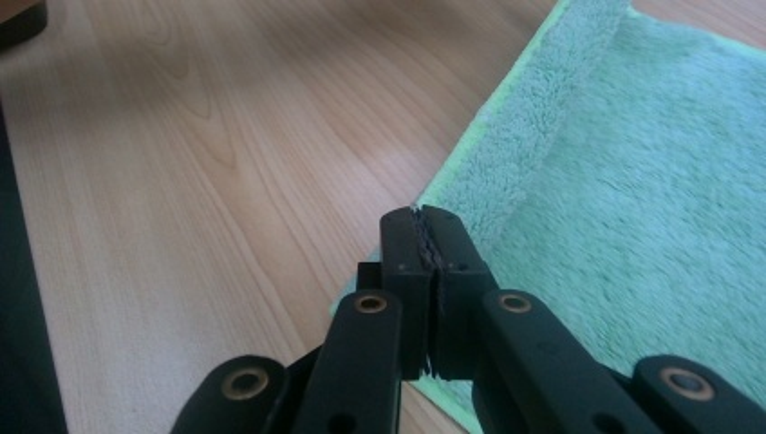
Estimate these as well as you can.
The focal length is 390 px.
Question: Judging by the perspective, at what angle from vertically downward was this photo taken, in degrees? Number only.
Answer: 28

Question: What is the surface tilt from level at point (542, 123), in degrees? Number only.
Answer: 47

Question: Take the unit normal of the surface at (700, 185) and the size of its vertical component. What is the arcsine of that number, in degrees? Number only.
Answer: 89

